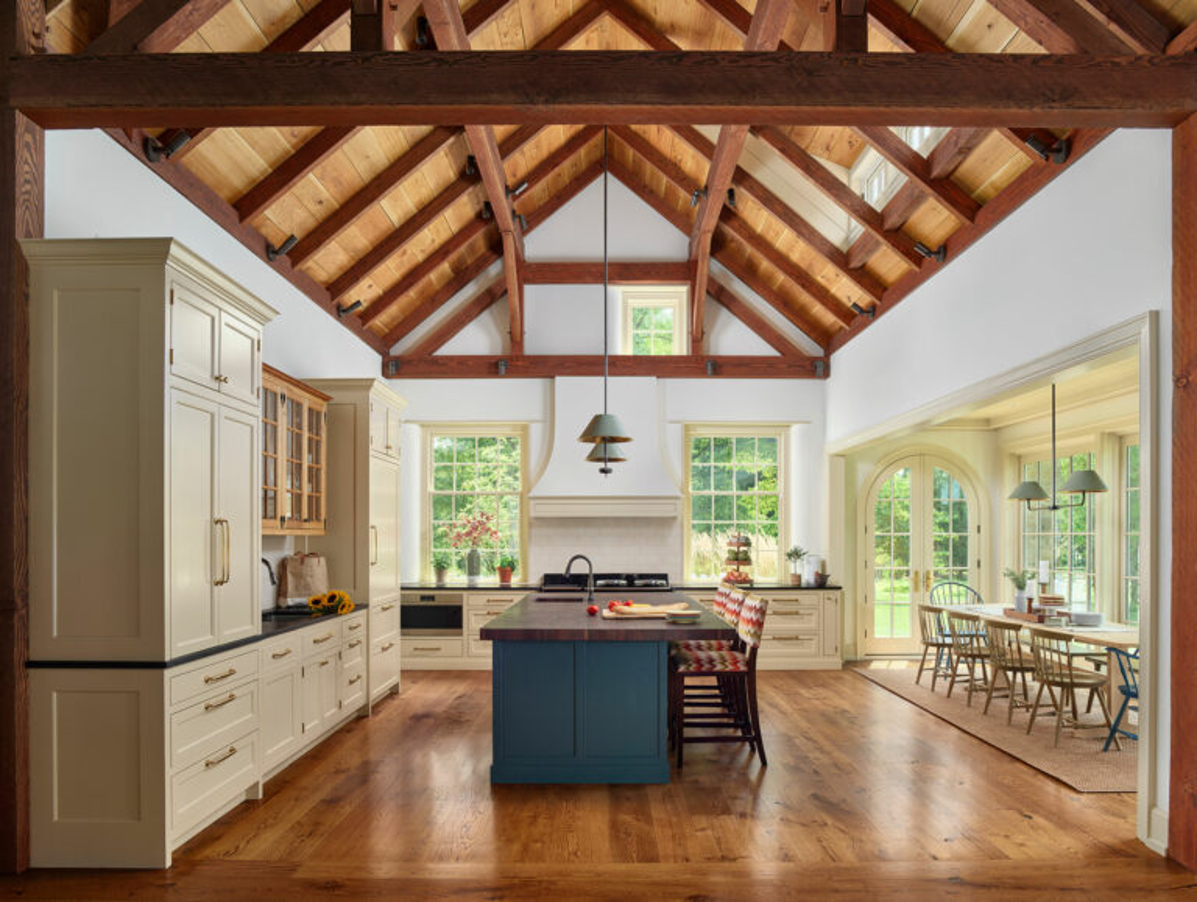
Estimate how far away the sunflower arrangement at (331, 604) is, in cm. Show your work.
Edges: (307, 605), (355, 604)
True size: about 31.2 cm
Apparent size = sqrt((355 - 307)^2 + (605 - 604)^2) = 48 px
Focal length: about 880 px
Depth = focal length * true size / apparent size = 880 * 31.2 / 48 = 572.0 cm
